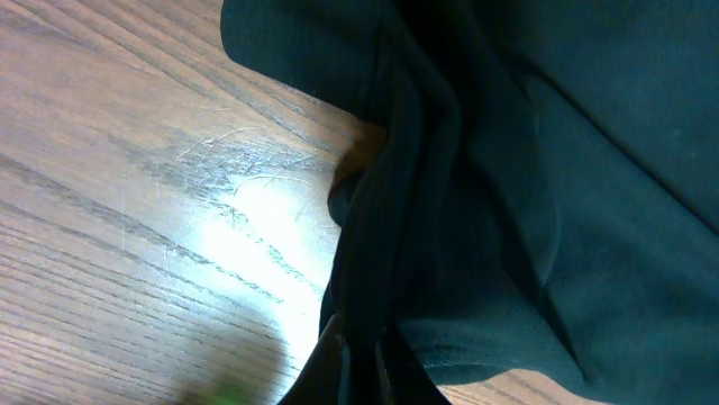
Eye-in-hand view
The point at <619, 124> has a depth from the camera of 0.181 m.
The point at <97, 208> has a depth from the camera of 0.178 m.
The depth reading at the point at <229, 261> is 0.190 m.
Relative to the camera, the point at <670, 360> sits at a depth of 0.215 m.
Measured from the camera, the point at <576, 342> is 0.207 m away.
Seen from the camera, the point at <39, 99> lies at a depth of 0.165 m.
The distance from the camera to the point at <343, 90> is 0.173 m.
